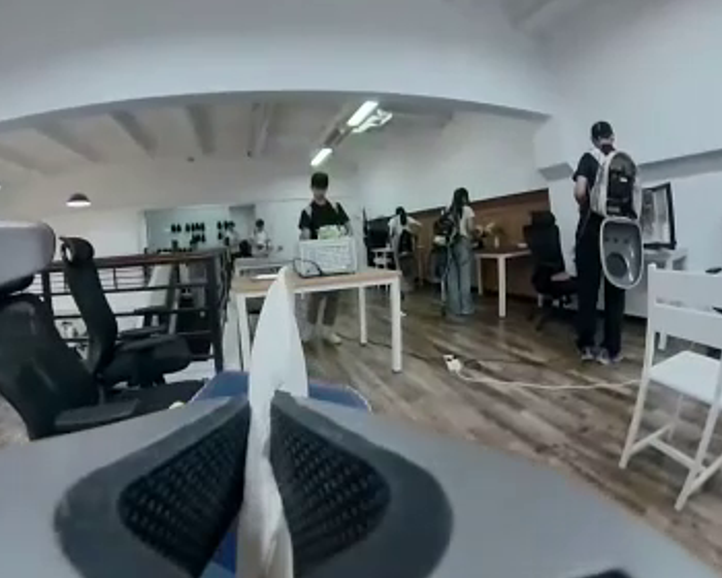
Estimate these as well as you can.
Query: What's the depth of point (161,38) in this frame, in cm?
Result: Maybe 136.9 centimetres.
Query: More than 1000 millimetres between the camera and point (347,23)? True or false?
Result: true
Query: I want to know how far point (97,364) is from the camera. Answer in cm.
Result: Its depth is about 112.6 centimetres.
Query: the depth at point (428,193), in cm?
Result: About 512.6 centimetres from the camera.
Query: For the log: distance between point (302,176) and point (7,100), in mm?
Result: Close to 4126 millimetres.
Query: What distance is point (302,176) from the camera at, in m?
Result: It's 4.797 metres away.
